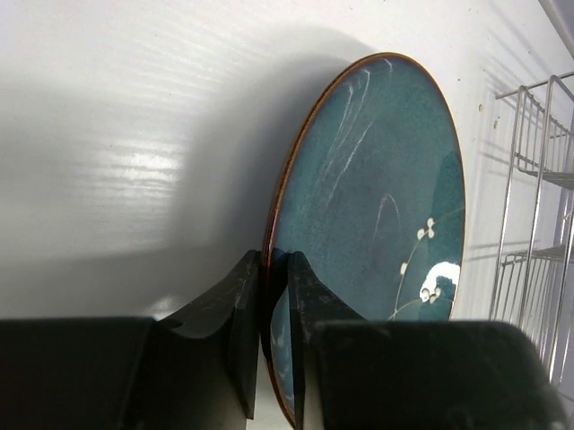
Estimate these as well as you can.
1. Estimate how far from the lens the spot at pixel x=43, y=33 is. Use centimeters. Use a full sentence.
In camera coordinates, the spot at pixel x=43, y=33 has a depth of 10.5 cm.
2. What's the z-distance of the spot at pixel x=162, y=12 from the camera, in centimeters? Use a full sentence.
From where the picture was taken, the spot at pixel x=162, y=12 is about 12.8 cm away.
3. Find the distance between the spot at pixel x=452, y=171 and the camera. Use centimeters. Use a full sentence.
The spot at pixel x=452, y=171 has a depth from the camera of 24.4 cm.
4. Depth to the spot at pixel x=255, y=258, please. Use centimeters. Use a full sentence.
Measured from the camera, the spot at pixel x=255, y=258 is 13.4 cm away.
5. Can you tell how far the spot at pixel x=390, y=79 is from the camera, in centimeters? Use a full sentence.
The range from the camera to the spot at pixel x=390, y=79 is 18.3 cm.
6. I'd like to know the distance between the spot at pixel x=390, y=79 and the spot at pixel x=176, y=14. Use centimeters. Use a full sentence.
Taking depth into account, the spot at pixel x=390, y=79 and the spot at pixel x=176, y=14 are 10.9 cm apart.
